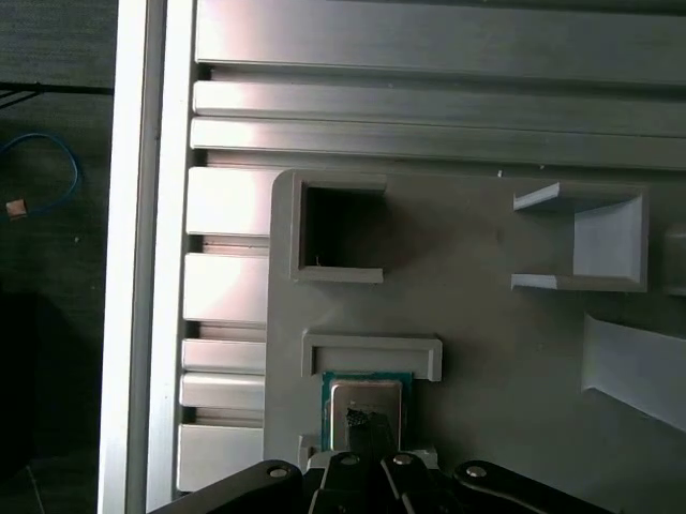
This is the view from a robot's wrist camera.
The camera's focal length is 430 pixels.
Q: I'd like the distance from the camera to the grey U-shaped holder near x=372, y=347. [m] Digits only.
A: 0.177
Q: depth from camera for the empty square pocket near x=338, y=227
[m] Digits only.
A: 0.188
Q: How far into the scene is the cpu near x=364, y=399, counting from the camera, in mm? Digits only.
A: 174
